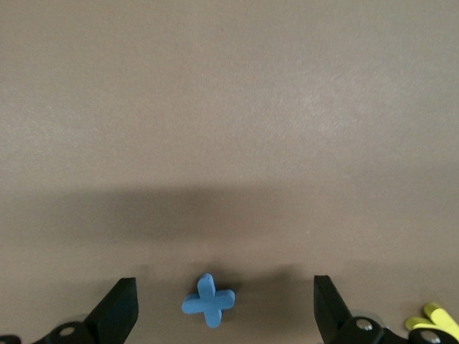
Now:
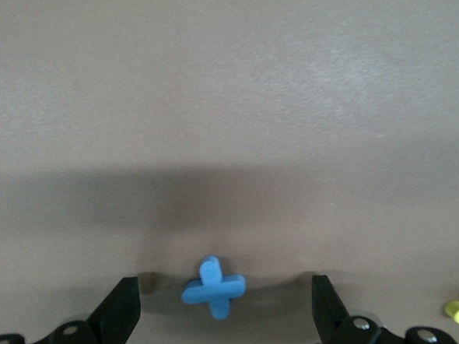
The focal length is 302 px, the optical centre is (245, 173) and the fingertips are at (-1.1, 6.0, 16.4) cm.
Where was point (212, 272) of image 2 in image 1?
[208, 287]
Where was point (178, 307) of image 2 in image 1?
[176, 307]
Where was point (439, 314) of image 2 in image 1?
[401, 328]
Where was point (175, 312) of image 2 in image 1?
[173, 311]
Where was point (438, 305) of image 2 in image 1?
[399, 320]
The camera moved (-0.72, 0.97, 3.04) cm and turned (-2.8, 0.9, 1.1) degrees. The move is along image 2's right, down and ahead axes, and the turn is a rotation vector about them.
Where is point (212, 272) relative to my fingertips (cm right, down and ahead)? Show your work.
Same point in image 1: (208, 287)
Lens distortion: small
Corrected for the turn = (208, 287) rotated by (2.8, -0.9, -1.1) degrees = (206, 271)
Shift in x = 206 - 212 = -6 px, too small to triangulate
Depth ≈ 14.1 cm
Right of the camera = (x - centre x) · depth / focal length = (212 - 245) · 14.1 / 302 = -1.5 cm
Down from the camera = (y - centre y) · depth / focal length = (272 - 173) · 14.1 / 302 = 4.6 cm
Offset = (right, down, depth) - fingertips = (-1.5, 4.6, 14.1) - (-1.1, 6.0, 16.4) = (-0.4, -1.4, -2.3) cm
If I closed now, would that point be between the fingertips? maybe
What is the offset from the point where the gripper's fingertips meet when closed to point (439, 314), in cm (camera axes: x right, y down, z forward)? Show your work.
Same point in image 1: (401, 328)
Lens distortion: small
Corrected for the turn = (401, 328) rotated by (2.8, -0.9, -1.1) degrees = (394, 306)
Shift in x = 394 - 439 = -45 px
Pixels from centre = 394 - 245 = 149 px
Depth = (focal length · move right - pixels from centre · move ahead) / shift = (302 · (-0.72) - 149 · 3.04) / (-45) = (-217.44 - 452.96) / (-45) = -670.4 / (-45) = 14.9 cm
Right of the camera ≈ 9.7 cm
Down from the camera ≈ 7.1 cm
Offset = (right, down, depth) - fingertips = (9.7, 7.1, 14.9) - (-1.1, 6.0, 16.4) = (10.8, 1.1, -1.5) cm
If I closed now, would that point be between the fingertips? no
